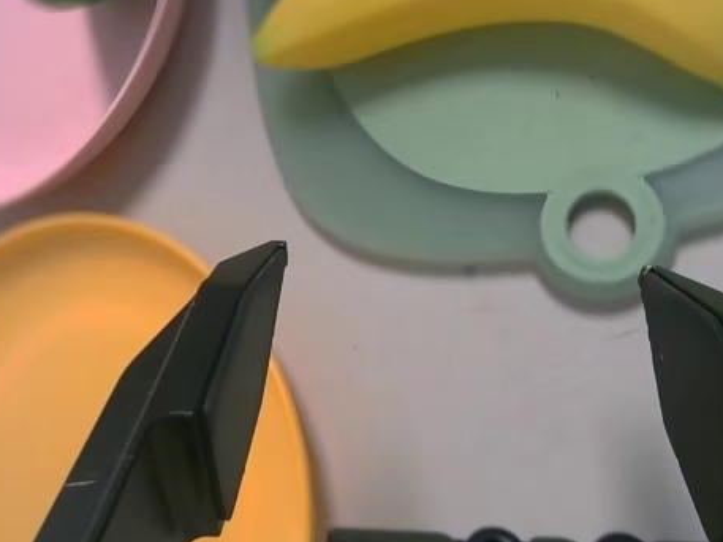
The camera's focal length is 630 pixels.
When you look at this picture and think about how far things are from the camera, which would you say is nearer, the spot at (617, 432) or the spot at (711, 493)? The spot at (711, 493)
I'd like the distance from the camera to the spot at (51, 459). About 26.4 cm
quick q: the spot at (690, 263) farther from cam than the spot at (359, 332)? No
between the spot at (456, 2) and the spot at (22, 319) which is further from camera The spot at (22, 319)
